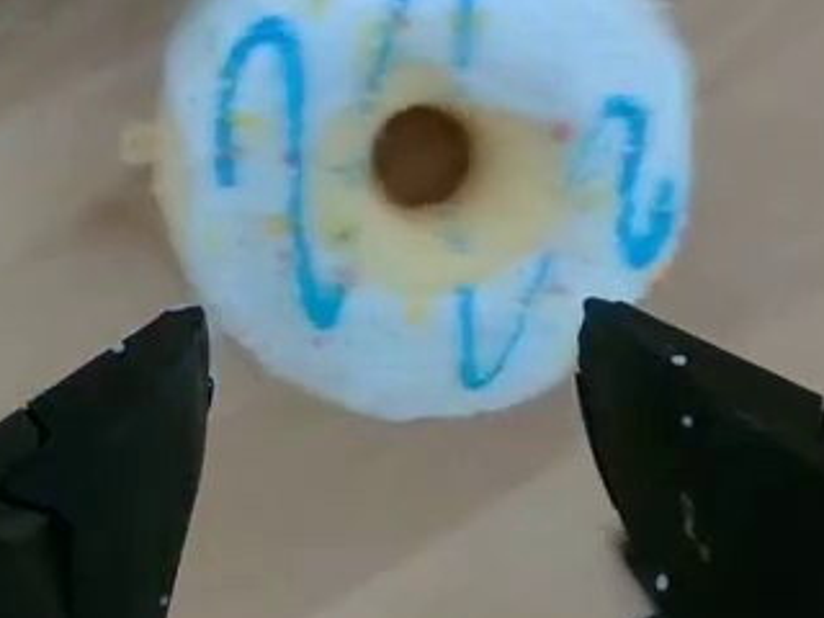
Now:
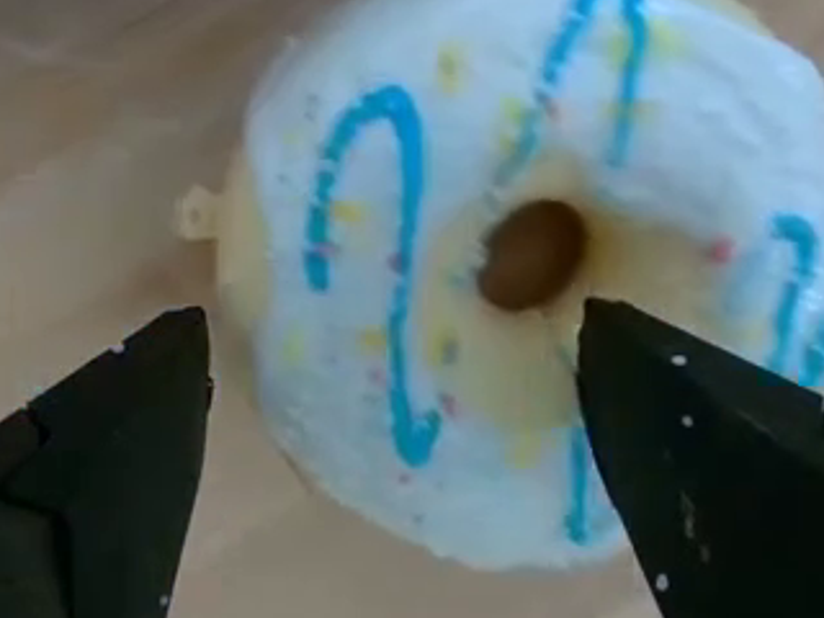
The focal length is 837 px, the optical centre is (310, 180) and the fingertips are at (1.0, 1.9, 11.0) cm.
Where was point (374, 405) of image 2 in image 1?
[284, 280]
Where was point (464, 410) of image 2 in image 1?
[363, 280]
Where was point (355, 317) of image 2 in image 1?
[260, 205]
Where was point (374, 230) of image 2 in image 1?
[269, 132]
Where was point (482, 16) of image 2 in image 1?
out of view
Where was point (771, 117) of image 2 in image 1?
[590, 13]
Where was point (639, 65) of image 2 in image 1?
out of view
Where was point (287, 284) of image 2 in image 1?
[203, 184]
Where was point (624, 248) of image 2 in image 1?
[488, 139]
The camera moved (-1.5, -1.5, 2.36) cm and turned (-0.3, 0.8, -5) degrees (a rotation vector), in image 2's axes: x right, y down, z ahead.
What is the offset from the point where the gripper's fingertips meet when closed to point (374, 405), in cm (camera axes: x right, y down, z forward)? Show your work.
In image 1: (284, 280)
Lens distortion: small
With the camera's turn undone = (284, 280) rotated by (0.3, -0.8, 5) degrees = (264, 272)
Shift in y = 272 − 405 = -133 px
Pixels from centre = 272 − 180 = 92 px
Depth = (focal length × move down − pixels from centre × move ahead) ÷ shift = (837 × (-1.5) − 92 × 2.36) ÷ (-133) = (-1255.5 − 217.12) ÷ (-133) = -1472.62 ÷ (-133) = 11.1 cm
Right of the camera = (x − centre x) × depth ÷ focal length = (374 − 310) × 11.1 ÷ 837 = 0.8 cm
Down from the camera = (y − centre y) × depth ÷ focal length = (405 − 180) × 11.1 ÷ 837 = 3.0 cm
From the fingertips = (right, down, depth) − fingertips = (0.8, 3.0, 11.1) − (1.0, 1.9, 11.0) = (-0.2, 1.1, 0.1) cm
Between the fingers? maybe
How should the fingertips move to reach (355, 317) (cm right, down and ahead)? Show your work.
In image 1: (260, 205)
Lens distortion: small
With the camera's turn undone = (260, 205) rotated by (0.3, -0.8, 5) degrees = (246, 196)
Shift in y = 196 − 317 = -121 px
Pixels from centre = 196 − 180 = 16 px
Depth = (focal length × move down − pixels from centre × move ahead) ÷ shift = (837 × (-1.5) − 16 × 2.36) ÷ (-121) = (-1255.5 − 37.76) ÷ (-121) = -1293.26 ÷ (-121) = 10.7 cm
Right of the camera = (x − centre x) × depth ÷ focal length = (355 − 310) × 10.7 ÷ 837 = 0.6 cm
Down from the camera = (y − centre y) × depth ÷ focal length = (317 − 180) × 10.7 ÷ 837 = 1.8 cm
From the fingertips = (right, down, depth) − fingertips = (0.6, 1.8, 10.7) − (1.0, 1.9, 11.0) = (-0.4, -0.1, -0.3) cm
Between the fingers? yes
